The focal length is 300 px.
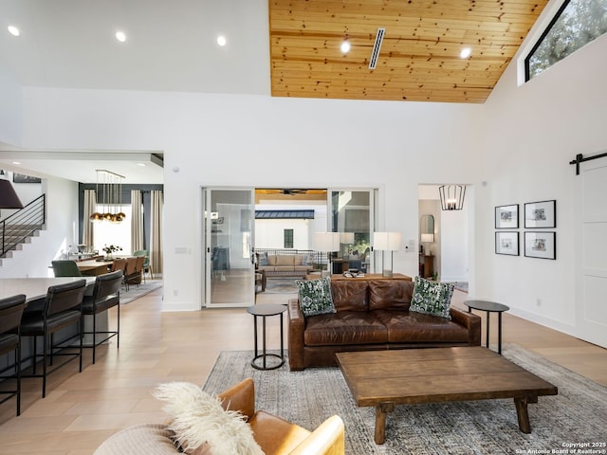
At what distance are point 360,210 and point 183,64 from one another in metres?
4.03

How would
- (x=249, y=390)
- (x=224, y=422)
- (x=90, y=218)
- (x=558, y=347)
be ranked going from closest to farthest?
(x=224, y=422) < (x=249, y=390) < (x=558, y=347) < (x=90, y=218)

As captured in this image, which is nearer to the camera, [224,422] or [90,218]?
[224,422]

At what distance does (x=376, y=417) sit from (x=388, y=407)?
179mm

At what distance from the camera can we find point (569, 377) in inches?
111

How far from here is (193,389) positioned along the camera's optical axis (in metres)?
1.11

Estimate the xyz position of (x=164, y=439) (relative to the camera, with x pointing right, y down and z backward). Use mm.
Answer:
(-471, 718, -1002)

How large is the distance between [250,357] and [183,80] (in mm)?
4660

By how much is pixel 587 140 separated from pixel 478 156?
1.97 meters

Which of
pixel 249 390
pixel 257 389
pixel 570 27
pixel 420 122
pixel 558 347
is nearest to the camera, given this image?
pixel 249 390

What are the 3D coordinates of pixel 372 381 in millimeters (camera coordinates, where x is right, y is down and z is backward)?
(471, 1056, -2025)

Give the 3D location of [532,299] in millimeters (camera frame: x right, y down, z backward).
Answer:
(3641, 1138, -4699)

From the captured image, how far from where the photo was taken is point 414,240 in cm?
568

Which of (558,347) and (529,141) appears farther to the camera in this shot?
(529,141)

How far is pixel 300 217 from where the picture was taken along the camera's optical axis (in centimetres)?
1293

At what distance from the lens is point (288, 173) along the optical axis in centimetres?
552

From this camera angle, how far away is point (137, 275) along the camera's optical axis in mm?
7812

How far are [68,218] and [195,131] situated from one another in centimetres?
628

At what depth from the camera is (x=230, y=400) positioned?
4.78 ft

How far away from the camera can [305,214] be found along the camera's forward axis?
13.0m

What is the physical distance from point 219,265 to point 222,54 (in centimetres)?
366

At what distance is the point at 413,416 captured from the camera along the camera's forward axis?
2240 millimetres

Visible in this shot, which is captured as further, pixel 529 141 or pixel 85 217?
pixel 85 217
